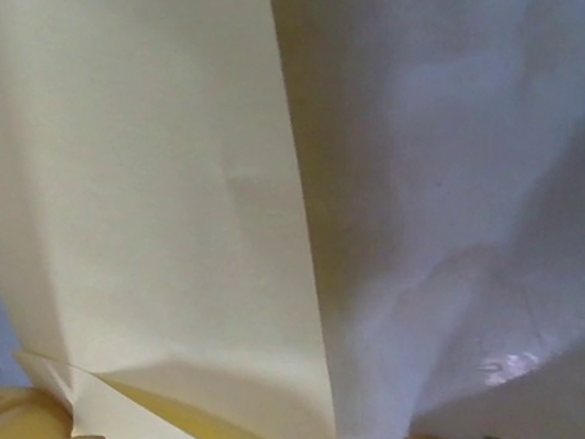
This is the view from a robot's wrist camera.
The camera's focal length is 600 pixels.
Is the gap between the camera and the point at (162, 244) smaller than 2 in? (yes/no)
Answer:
No
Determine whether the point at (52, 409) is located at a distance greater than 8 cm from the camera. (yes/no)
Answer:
Yes
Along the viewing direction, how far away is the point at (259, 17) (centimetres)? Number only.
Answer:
7.7
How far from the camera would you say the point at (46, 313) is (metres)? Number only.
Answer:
0.132
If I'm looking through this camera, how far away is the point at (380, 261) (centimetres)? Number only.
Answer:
8.1
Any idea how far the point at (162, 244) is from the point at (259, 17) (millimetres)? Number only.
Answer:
43
